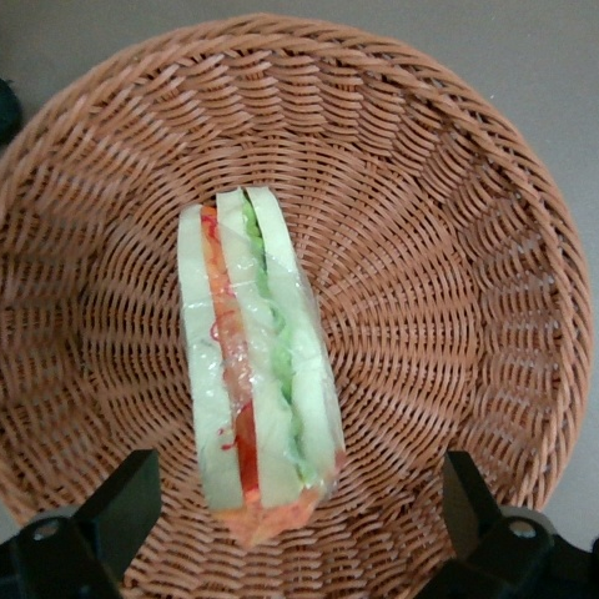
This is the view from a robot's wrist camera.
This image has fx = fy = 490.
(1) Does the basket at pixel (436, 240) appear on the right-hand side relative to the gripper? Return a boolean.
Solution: true
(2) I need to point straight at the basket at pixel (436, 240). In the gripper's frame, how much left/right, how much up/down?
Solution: right 6.3 cm, up 7.1 cm
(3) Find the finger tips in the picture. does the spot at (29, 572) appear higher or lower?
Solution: lower
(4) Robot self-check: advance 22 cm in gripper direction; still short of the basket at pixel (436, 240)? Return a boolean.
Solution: false
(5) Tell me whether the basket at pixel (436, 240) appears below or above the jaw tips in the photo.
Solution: above
